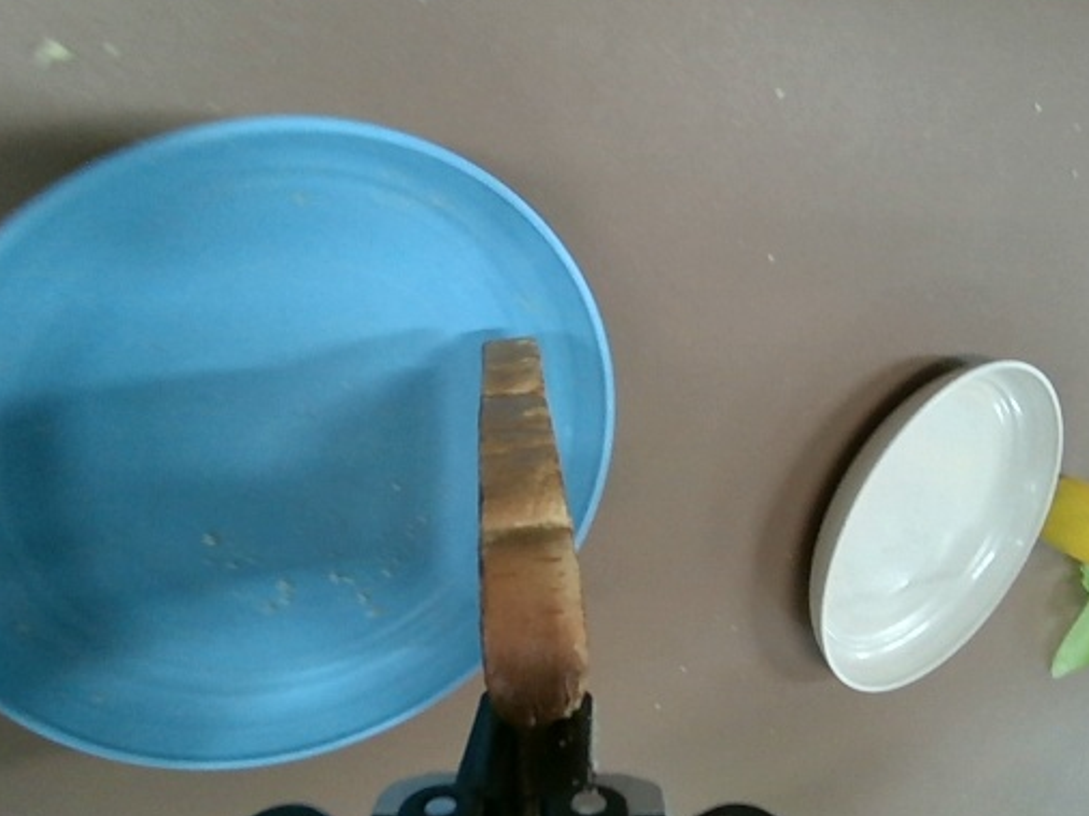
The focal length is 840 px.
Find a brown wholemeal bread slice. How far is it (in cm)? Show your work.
Position in the image: (532, 599)
Edges: (481, 535), (572, 532)
Size in the image = √((572 - 481)² + (535 - 532)²) = 91 px
Physical size ≈ 1.5 cm
Depth = focal length × physical size / size in the image = 840 × 1.5 / 91 = 13.8 cm
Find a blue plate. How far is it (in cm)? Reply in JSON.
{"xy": [184, 405], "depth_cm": 22.6}
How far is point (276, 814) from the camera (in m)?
0.11
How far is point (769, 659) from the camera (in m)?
0.45
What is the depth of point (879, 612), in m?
0.47
